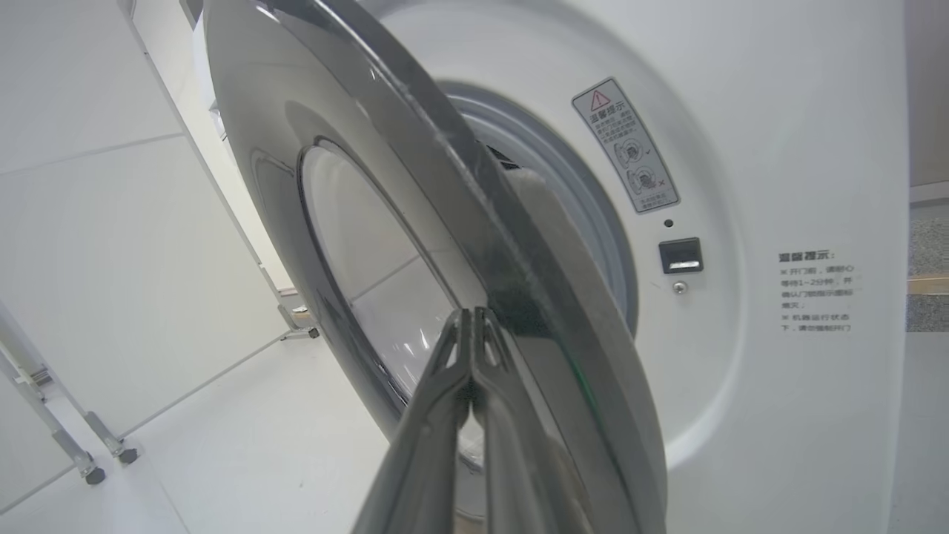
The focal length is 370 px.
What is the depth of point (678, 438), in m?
0.29
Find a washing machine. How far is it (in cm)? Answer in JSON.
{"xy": [608, 167], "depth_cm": 23.2}
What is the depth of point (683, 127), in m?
0.19
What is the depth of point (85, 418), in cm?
160.4
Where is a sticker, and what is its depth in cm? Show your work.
Location: (604, 108)
Edges: (591, 87), (663, 206)
Size in pixels = √((663 - 591)² + (206 - 87)²) = 139 px
Real size ≈ 8.4 cm
Depth = focal length × real size / size in pixels = 370 × 8.4 / 139 = 22.4 cm
